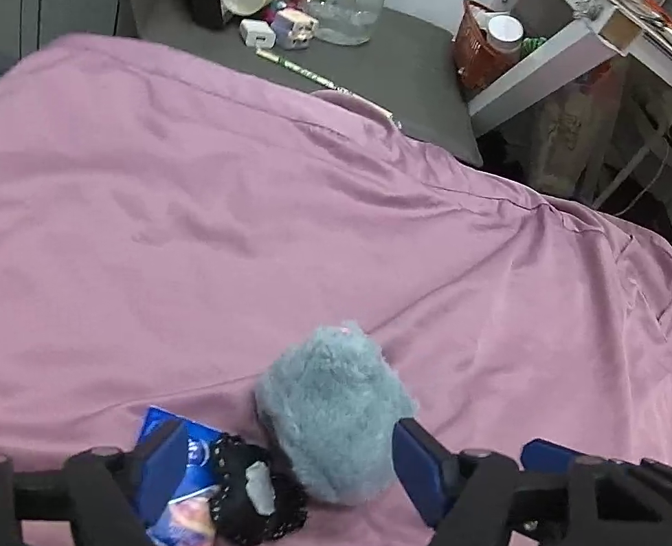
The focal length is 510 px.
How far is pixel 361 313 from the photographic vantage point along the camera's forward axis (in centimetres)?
34.9

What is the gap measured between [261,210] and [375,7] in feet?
1.585

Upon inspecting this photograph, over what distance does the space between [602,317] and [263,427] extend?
1.084 feet

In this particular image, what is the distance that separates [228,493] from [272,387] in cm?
5.6

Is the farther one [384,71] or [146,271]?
[384,71]

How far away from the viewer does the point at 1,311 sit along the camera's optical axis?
0.258 meters

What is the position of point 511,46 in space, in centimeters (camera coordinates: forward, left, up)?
(61.4, -23.9, 30.5)

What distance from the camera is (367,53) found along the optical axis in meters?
0.704

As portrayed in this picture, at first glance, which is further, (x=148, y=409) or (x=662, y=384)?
(x=662, y=384)

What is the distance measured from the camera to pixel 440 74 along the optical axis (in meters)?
0.740

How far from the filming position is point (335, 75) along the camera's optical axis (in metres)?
0.628

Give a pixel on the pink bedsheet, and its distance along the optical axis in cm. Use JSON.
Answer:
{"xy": [161, 247], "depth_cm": 32.4}

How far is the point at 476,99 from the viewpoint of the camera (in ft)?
2.334

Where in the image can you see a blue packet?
(182,487)

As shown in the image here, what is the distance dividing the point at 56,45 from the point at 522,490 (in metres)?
0.524

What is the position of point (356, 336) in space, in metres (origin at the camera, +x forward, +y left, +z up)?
(0.239, -0.010, -0.030)

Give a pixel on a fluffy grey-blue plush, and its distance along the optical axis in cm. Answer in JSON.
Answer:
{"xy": [334, 409], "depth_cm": 22.4}

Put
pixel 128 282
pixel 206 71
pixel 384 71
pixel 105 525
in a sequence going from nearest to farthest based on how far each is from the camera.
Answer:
1. pixel 105 525
2. pixel 128 282
3. pixel 206 71
4. pixel 384 71

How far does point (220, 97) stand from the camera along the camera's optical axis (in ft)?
1.417

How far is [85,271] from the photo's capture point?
0.964 feet
